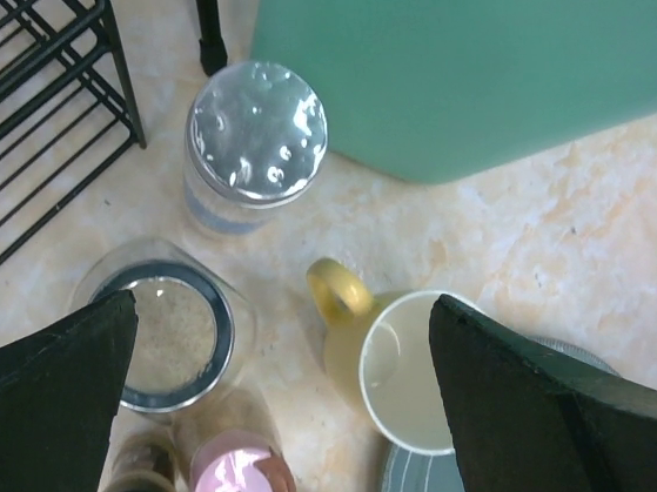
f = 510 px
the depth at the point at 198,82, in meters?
0.344 meters.

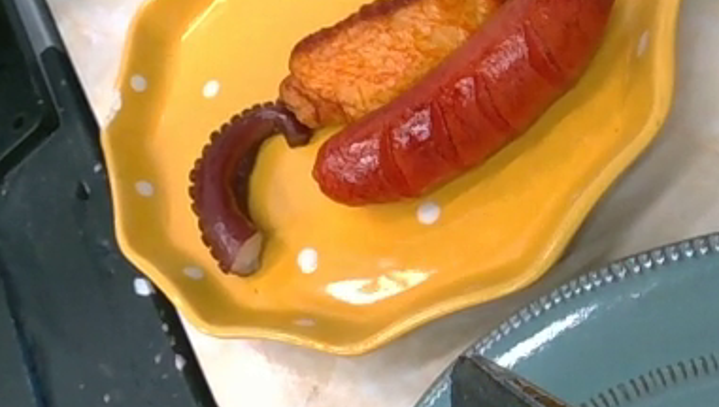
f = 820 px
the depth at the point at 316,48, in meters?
0.261 meters.

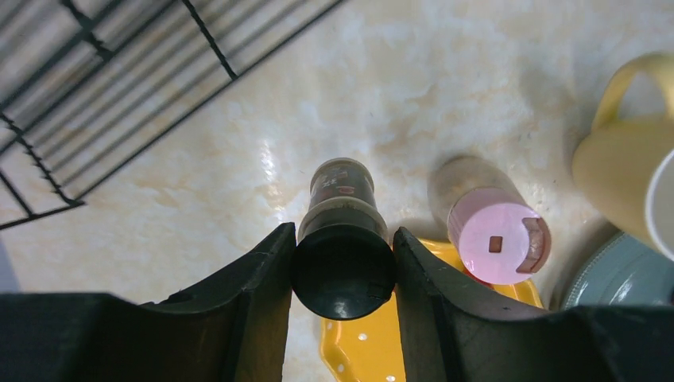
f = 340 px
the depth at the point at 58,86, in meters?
0.315 meters.

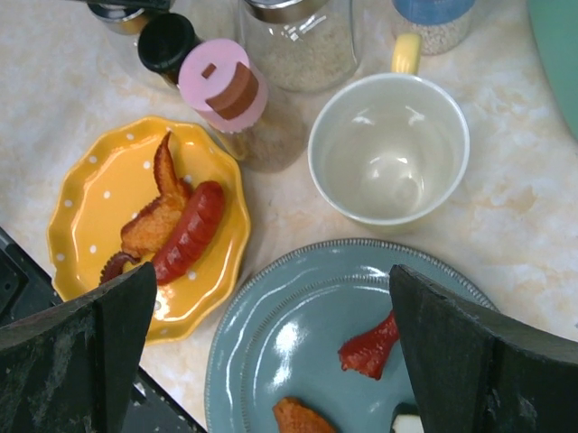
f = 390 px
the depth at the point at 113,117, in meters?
0.380 meters.

